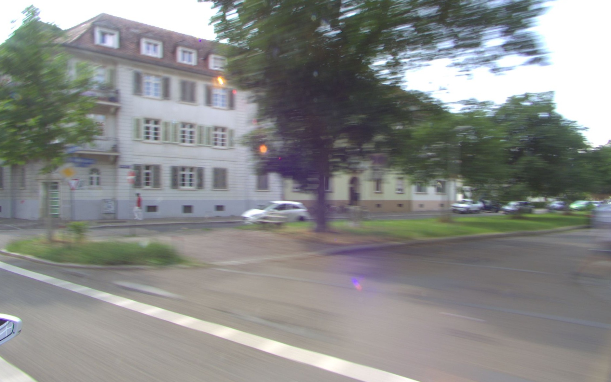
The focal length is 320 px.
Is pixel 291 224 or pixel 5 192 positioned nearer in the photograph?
pixel 291 224

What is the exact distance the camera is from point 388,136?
13428 millimetres

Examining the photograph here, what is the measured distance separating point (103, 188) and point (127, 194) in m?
1.53

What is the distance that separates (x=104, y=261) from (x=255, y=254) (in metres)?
3.71

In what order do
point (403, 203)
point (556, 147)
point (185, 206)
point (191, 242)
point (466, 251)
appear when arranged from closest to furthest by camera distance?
point (466, 251)
point (191, 242)
point (556, 147)
point (185, 206)
point (403, 203)

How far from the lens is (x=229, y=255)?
889 centimetres

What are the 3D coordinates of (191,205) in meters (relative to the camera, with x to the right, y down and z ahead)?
(-9.07, 1.12, 25.41)

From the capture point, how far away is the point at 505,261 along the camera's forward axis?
25.9 feet

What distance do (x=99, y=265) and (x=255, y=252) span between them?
3.84 metres

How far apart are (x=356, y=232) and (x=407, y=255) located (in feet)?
12.4

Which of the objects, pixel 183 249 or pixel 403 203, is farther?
pixel 403 203

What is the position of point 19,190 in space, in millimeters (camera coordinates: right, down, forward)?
(-20557, -5, 22879)

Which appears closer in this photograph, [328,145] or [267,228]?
[328,145]

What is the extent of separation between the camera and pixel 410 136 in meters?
13.6

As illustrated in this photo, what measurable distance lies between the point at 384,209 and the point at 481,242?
2474 cm

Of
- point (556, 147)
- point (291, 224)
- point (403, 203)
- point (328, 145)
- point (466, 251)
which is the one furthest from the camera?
point (403, 203)

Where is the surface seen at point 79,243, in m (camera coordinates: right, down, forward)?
(-6.98, 1.55, 9.82)

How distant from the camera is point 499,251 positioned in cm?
953

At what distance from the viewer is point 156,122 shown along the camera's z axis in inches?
1057

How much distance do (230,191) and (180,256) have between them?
1917 cm

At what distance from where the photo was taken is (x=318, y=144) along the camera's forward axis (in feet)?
37.4

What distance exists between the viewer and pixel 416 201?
3920cm

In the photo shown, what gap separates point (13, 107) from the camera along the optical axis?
1002 cm
